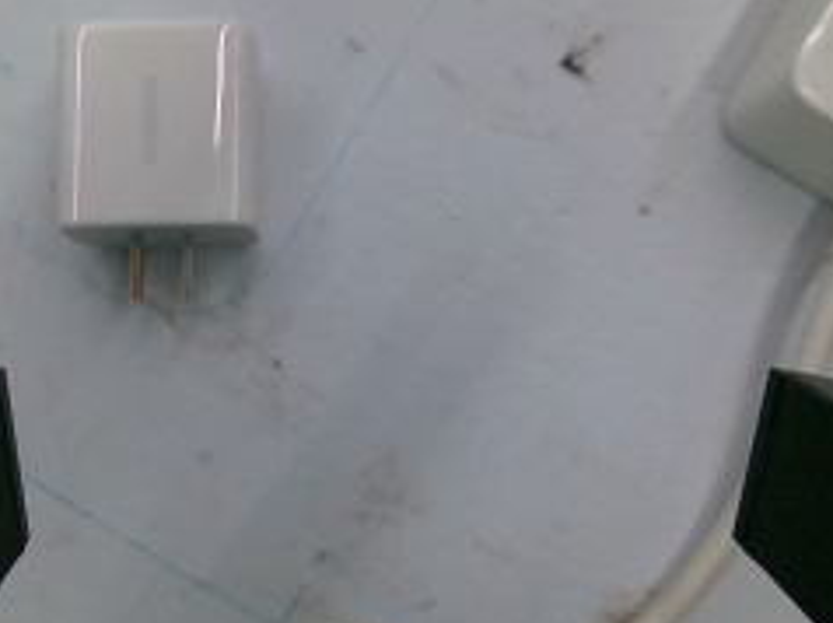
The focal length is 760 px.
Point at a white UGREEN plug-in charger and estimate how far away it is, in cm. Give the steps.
Position in the image: (159, 134)
Edge pixels: (159, 22), (159, 243)
Size in the image = 243 − 22 = 221 px
Physical size ≈ 5.0 cm
Distance = focal length × physical size ÷ size in the image = 760 × 5.0 ÷ 221 = 17.2 cm
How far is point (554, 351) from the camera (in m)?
0.200
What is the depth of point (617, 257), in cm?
20.0
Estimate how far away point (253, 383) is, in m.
0.201
